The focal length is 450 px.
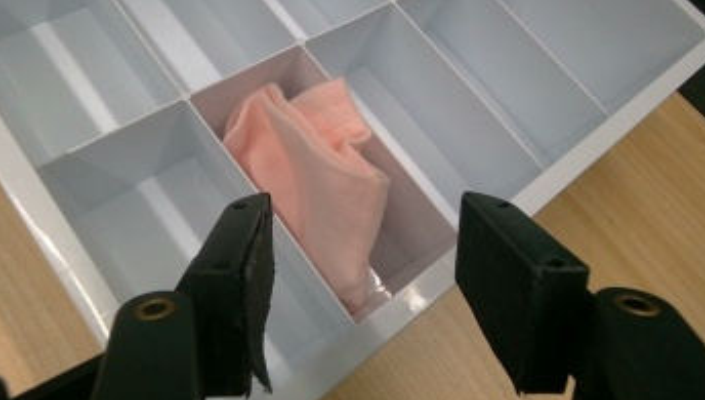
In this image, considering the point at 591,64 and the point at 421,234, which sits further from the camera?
the point at 591,64

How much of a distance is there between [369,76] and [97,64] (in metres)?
0.15

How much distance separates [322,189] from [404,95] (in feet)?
0.40

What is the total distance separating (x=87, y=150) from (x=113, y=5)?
2.87 inches

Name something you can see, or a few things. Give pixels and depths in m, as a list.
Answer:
- pink cloth (326,181): 0.158 m
- white divided tray (552,11): 0.285 m

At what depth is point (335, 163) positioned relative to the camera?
6.10 inches

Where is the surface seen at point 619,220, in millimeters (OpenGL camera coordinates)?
(162, -12, -279)

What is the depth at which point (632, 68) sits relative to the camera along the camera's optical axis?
0.877 ft

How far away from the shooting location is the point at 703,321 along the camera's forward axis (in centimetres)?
26.6

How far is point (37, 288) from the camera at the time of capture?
0.18 m

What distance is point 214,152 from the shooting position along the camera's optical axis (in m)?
0.19

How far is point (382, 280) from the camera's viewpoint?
0.22 meters

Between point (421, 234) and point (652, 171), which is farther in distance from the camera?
point (652, 171)

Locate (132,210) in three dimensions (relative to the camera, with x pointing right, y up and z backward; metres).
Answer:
(-0.105, -0.005, -0.205)

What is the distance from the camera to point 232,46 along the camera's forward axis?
0.831ft

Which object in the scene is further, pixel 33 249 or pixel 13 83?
pixel 13 83

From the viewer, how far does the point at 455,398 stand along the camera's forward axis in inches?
8.42

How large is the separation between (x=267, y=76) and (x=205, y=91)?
0.03m
